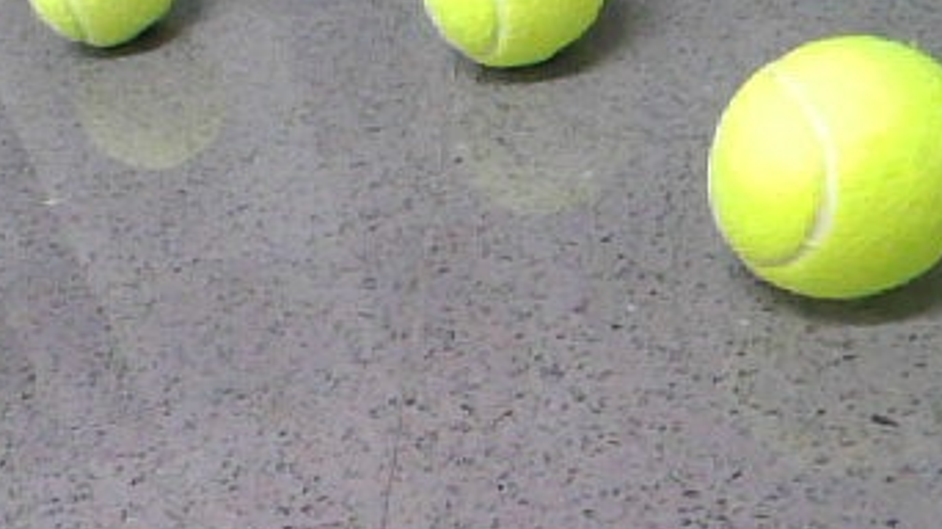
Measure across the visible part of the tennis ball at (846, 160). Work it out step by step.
True span ~ 6.4 cm
Edges: (846, 37), (846, 296)
Span in the image = 296 - 37 = 259 px
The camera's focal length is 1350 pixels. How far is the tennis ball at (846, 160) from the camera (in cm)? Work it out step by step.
Distance from the camera = focal length * true span / span in the image = 1350 * 6.4 / 259 = 33.4 cm
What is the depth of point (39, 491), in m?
0.385
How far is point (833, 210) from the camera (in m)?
0.331
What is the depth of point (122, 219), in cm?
48.8
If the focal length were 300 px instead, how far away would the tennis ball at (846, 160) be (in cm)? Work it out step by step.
Distance from the camera = focal length * true span / span in the image = 300 * 6.4 / 259 = 7.4 cm
